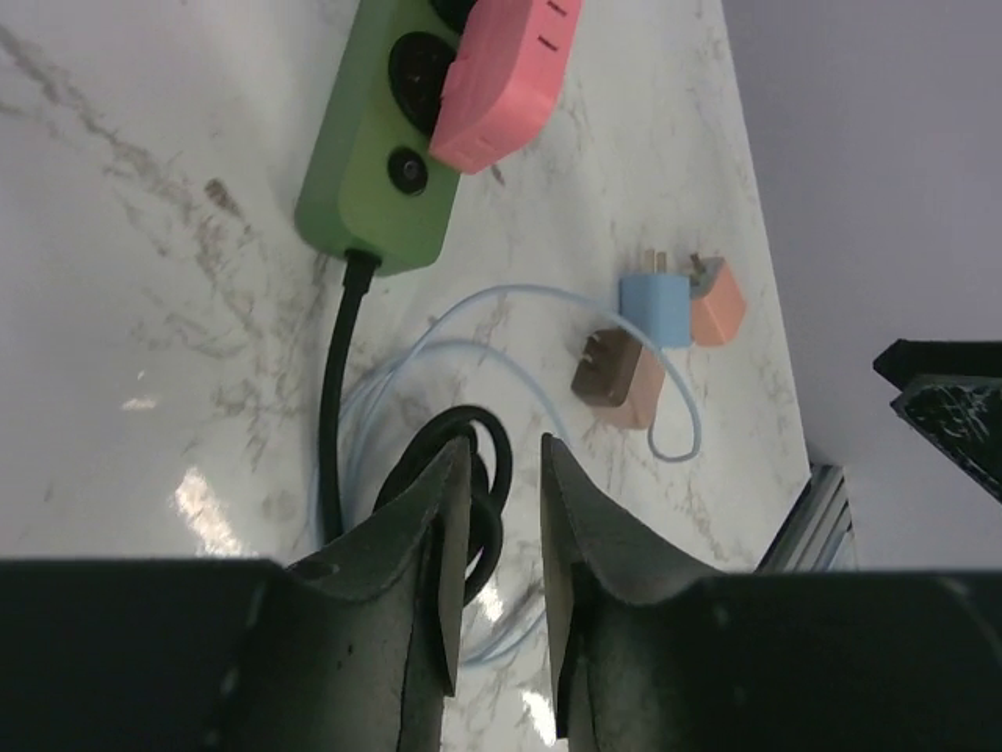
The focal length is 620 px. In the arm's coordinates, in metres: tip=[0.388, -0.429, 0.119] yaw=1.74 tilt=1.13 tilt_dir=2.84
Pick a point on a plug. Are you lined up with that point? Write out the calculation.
Plug: at (717, 301)
Spot straight below the gripper: (323, 442)
Gap right in the picture ≈ 0.256 m
Gap up in the picture ≈ 0.080 m
Picture right, in the arm's axes = (cos(yaw), sin(yaw)) = (cos(1.74), sin(1.74)) = (-0.168, 0.986)
Picture up, in the arm's axes = (-sin(yaw), cos(yaw)) = (-0.986, -0.168)
Move = gap right × picture right + gap up × picture up = 0.256 × (-0.168, 0.986) + 0.080 × (-0.986, -0.168) = (-0.122, 0.239) m
Target = tip + move = (0.388, -0.429) + (-0.122, 0.239) = (0.266, -0.190) m
Length of the move = √((-0.122)² + 0.239²) = 0.268 m
Lined up (within 0.02 m)? 0.268 ≥ 0.02, so no
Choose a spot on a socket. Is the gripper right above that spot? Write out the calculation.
Socket: at (378, 196)
Spot straight below the gripper: (323, 442)
Gap right in the picture ≈ 0.006 m
Gap up in the picture ≈ 0.084 m
Picture right, in the arm's axes = (cos(yaw), sin(yaw)) = (cos(1.74), sin(1.74)) = (-0.168, 0.986)
Picture up, in the arm's axes = (-sin(yaw), cos(yaw)) = (-0.986, -0.168)
Move = gap right × picture right + gap up × picture up = 0.006 × (-0.168, 0.986) + 0.084 × (-0.986, -0.168) = (-0.084, -0.008) m
Target = tip + move = (0.388, -0.429) + (-0.084, -0.008) = (0.304, -0.437) m
Length of the move = √((-0.084)² + (-0.008)²) = 0.084 m
Lined up (within 0.02 m)? 0.084 ≥ 0.02, so no
